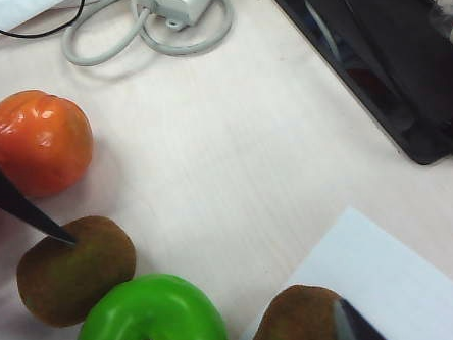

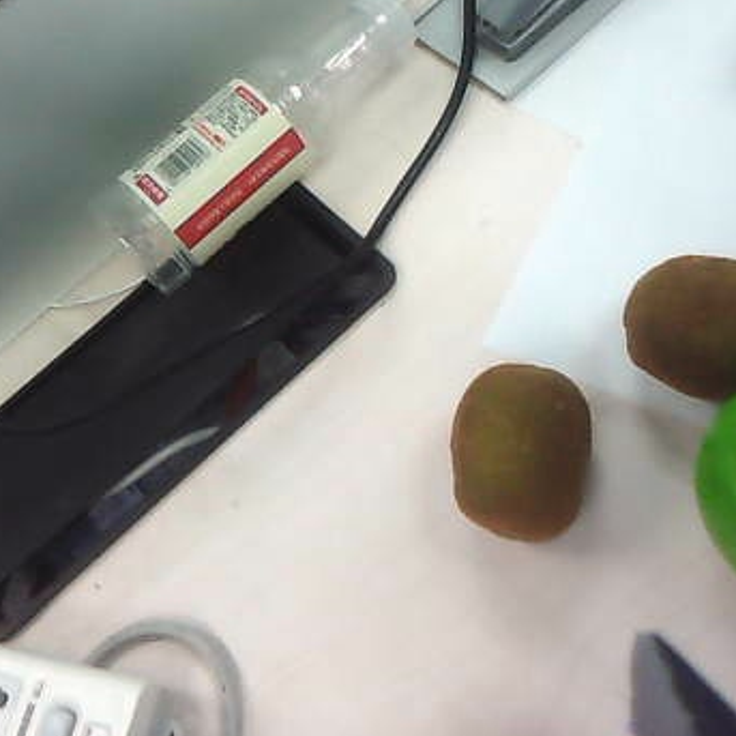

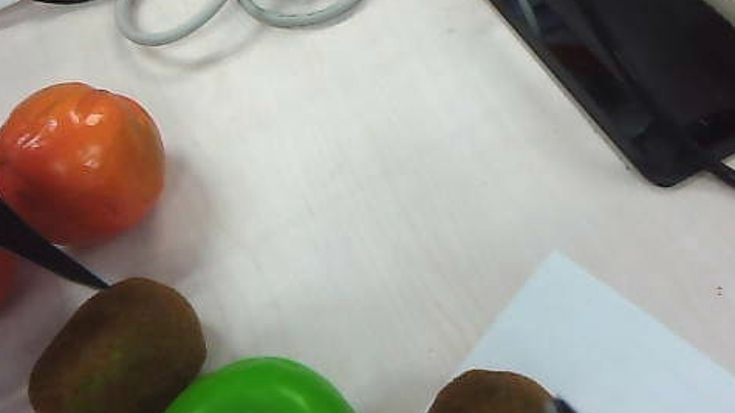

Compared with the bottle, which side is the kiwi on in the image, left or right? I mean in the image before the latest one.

right

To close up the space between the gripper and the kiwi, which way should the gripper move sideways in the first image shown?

left

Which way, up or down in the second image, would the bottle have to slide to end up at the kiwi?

down

